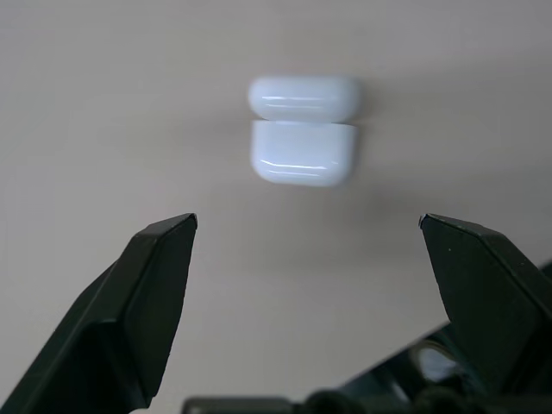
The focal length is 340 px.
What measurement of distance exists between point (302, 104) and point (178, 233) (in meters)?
0.092

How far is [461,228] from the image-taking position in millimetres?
84

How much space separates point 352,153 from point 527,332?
10.7cm

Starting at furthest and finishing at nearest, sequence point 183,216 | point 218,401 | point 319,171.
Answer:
point 319,171 → point 183,216 → point 218,401

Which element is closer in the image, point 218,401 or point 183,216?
point 218,401

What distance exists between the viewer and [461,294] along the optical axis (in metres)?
0.083

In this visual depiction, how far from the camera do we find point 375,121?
0.521ft

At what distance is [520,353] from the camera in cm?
6.3

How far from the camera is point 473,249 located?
78mm

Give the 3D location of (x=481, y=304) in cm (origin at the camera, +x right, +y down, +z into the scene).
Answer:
(4.6, 2.2, 7.5)

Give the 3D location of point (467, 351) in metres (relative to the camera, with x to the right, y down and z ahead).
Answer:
(0.044, 0.033, 0.078)

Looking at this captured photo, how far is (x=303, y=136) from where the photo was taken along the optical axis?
156mm

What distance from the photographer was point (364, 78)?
0.160 meters

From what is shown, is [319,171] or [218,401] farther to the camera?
[319,171]

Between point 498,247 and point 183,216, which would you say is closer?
point 498,247

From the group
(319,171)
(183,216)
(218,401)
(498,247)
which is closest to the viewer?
(218,401)

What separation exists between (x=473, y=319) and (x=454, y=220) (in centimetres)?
2.7

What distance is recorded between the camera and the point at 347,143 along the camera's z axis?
15.2cm

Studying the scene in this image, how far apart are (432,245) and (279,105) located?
92mm

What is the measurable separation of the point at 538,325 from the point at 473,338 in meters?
0.018

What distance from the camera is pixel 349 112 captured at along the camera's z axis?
15.1 cm

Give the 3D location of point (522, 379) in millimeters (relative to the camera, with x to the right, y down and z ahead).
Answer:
(47, 33, 64)

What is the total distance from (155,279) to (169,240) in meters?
0.011
